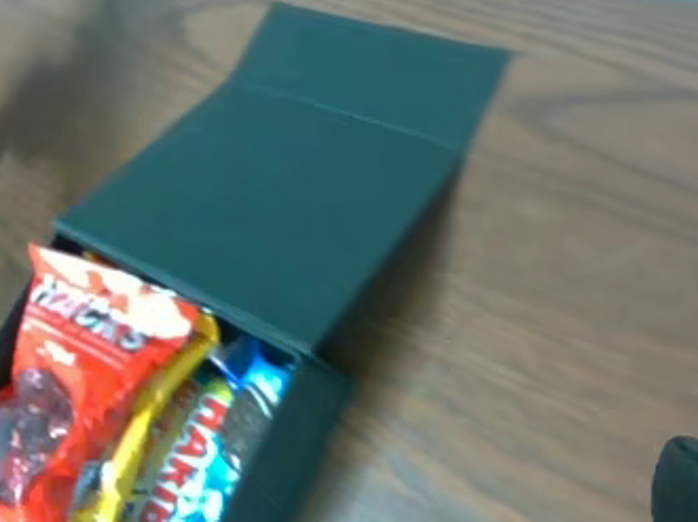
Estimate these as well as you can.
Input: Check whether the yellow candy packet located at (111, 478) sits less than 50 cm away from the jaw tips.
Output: Yes
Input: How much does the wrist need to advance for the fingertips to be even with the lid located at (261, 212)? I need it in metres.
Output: 0.321 m
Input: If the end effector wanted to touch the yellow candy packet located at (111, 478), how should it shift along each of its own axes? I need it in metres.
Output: 0.114 m left; 0.212 m down; 0.226 m forward
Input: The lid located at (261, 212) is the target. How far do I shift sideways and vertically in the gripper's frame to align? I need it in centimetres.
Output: 3.2 cm left; 8.7 cm down
